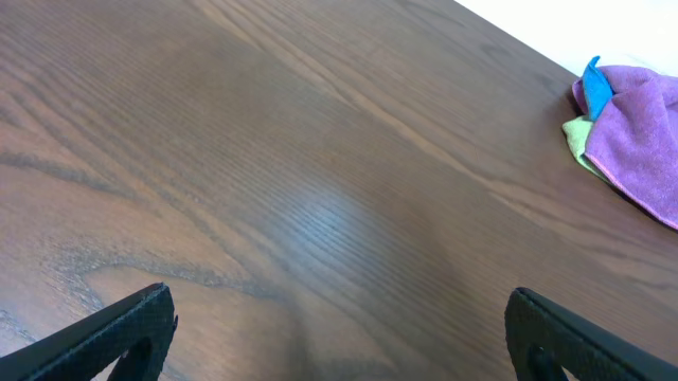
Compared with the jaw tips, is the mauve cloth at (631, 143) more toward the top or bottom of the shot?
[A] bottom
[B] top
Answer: [B]
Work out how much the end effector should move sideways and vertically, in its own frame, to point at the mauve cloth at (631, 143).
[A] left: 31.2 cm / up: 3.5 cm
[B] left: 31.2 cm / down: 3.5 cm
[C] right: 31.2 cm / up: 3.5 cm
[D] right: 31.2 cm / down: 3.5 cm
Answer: [D]
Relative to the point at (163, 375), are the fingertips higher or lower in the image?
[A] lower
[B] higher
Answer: [B]
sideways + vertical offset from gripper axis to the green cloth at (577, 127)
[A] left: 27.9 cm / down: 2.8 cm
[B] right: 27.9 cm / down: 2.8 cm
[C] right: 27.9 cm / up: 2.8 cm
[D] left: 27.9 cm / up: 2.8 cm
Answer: [B]
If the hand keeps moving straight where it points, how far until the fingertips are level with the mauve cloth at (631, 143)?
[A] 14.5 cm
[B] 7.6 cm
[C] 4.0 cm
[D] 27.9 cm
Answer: [D]
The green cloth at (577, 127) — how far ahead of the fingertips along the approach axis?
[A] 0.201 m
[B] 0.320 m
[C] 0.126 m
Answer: [B]
